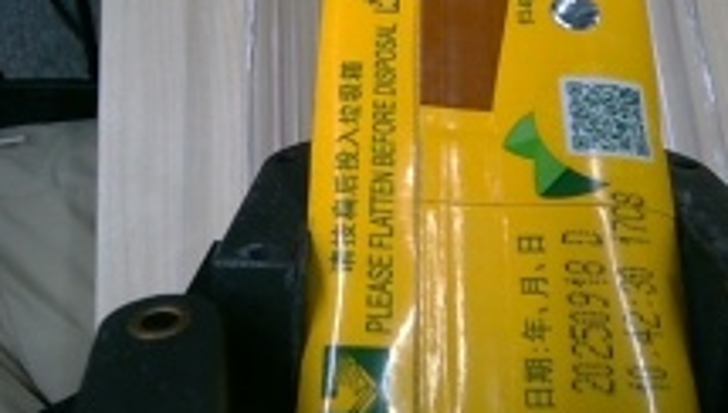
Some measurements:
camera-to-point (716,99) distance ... 32.0 cm.
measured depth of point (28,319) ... 37.8 cm.
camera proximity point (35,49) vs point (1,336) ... Point (1,336).
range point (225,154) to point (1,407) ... 17.7 cm.
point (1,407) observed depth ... 37.2 cm.
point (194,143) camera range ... 31.1 cm.
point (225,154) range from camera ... 31.0 cm.
